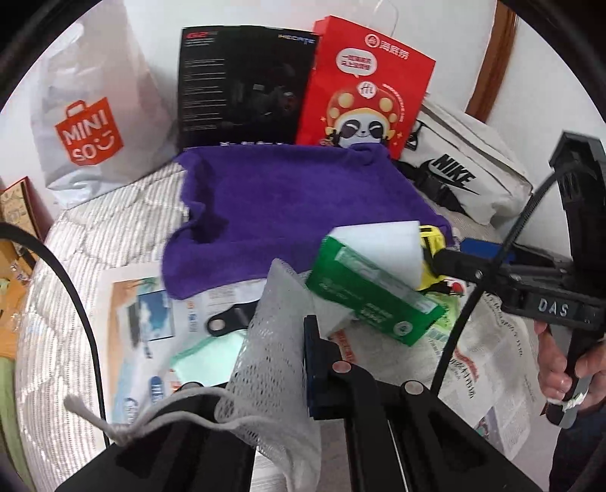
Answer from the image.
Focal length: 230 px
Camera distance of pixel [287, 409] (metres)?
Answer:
Around 0.076 m
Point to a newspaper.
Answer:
[148, 314]
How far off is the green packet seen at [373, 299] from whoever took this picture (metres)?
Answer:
Around 0.190 m
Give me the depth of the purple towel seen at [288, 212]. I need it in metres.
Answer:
Around 0.288 m
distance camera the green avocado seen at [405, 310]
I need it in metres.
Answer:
Not in view
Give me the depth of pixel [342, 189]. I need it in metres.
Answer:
Around 0.346 m
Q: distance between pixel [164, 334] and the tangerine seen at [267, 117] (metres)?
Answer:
No tangerine in this image
